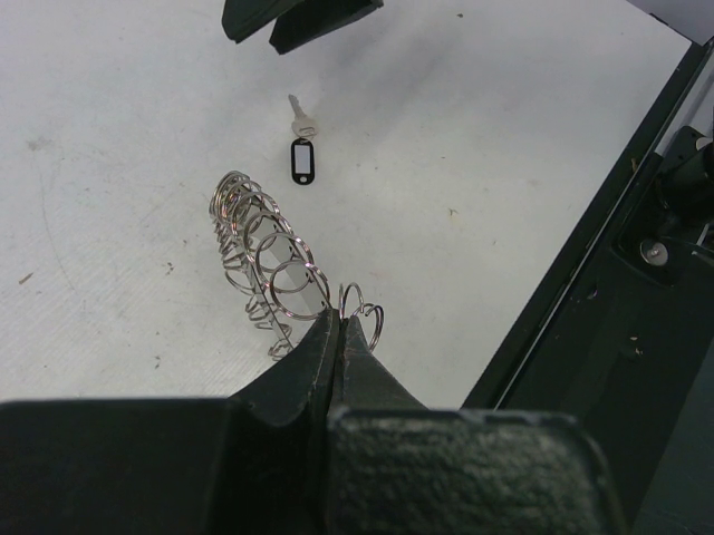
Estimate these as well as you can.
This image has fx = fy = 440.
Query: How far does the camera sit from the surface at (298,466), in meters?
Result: around 0.053m
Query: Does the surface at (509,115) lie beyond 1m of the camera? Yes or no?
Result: no
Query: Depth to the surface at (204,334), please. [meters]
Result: around 0.357m
